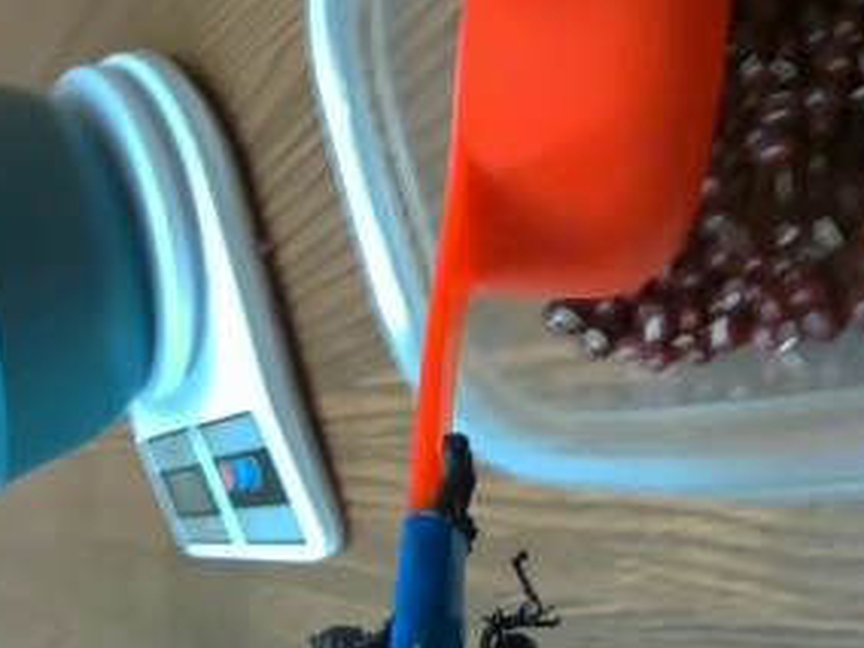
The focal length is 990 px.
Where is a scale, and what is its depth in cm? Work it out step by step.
Pixel: (220, 418)
Endpoints: (112, 55), (261, 557)
Size in the image = sqrt((261 - 112)**2 + (557 - 55)**2) = 524 px
True size ~ 21.4 cm
Distance from the camera = focal length * true size / size in the image = 990 * 21.4 / 524 = 40.4 cm
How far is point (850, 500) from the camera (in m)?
0.200
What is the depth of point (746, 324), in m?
0.168
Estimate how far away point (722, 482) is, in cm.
13.6
